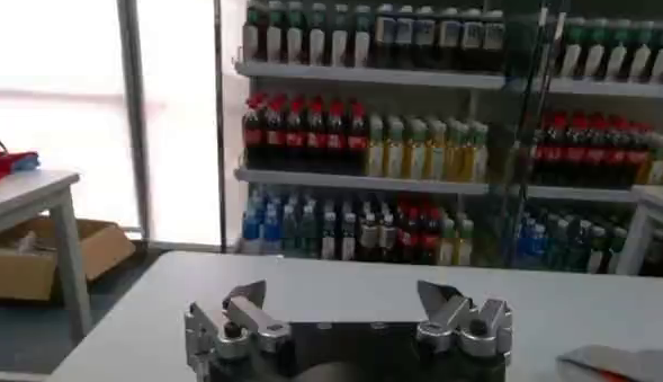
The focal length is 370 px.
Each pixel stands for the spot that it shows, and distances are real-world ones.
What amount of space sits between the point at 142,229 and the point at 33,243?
1.661 feet

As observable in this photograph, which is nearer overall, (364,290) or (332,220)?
(364,290)

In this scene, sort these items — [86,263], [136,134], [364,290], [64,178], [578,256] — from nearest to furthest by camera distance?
1. [364,290]
2. [64,178]
3. [578,256]
4. [86,263]
5. [136,134]

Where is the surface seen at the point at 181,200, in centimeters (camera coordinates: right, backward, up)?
(-81.3, -199.1, -4.9)

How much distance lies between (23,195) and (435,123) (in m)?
1.170

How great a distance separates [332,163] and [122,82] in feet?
4.073

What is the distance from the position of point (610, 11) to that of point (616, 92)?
0.365 meters

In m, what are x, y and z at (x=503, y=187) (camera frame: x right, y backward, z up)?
(0.558, -1.215, 0.011)

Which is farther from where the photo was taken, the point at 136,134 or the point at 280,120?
the point at 136,134

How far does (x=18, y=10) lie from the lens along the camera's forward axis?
5.666ft

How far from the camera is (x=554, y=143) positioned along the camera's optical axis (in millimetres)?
1293

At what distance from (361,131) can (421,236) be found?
17.20 inches

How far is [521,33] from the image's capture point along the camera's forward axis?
3.776 feet

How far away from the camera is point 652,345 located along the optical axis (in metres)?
0.427

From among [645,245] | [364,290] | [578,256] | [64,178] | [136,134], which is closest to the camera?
[364,290]

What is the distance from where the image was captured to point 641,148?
1.294m

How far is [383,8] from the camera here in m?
1.223

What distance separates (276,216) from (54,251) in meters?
1.250

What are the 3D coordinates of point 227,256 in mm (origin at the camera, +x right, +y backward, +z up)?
(-156, -554, -98)

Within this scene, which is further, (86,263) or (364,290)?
(86,263)

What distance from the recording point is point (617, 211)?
4.948ft

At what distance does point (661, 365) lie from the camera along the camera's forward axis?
39.6 centimetres

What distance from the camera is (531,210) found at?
4.874 feet
